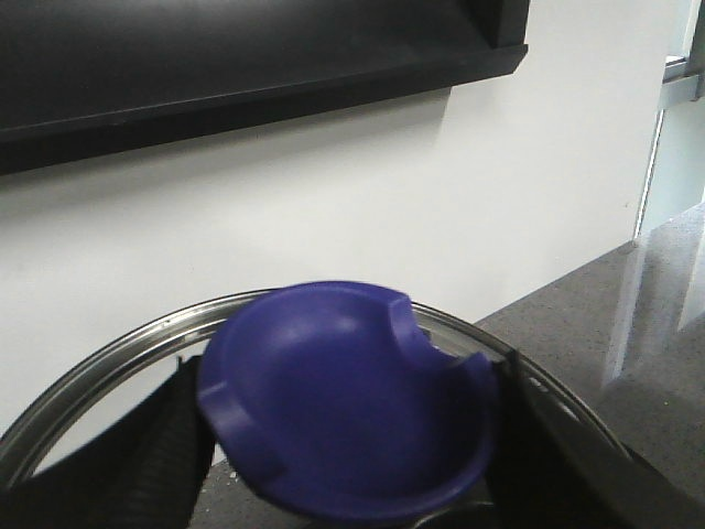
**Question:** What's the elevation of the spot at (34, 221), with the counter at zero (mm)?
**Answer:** 258

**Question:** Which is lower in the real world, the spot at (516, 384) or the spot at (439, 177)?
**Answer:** spot at (439, 177)

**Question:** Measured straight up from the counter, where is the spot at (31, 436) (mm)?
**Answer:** 273

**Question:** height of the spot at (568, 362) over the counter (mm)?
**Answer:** 0

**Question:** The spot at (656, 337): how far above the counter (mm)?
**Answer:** 0

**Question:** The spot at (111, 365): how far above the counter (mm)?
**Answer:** 280

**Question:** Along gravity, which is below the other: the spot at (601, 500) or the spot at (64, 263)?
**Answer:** spot at (64, 263)

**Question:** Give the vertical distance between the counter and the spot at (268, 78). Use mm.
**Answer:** 328

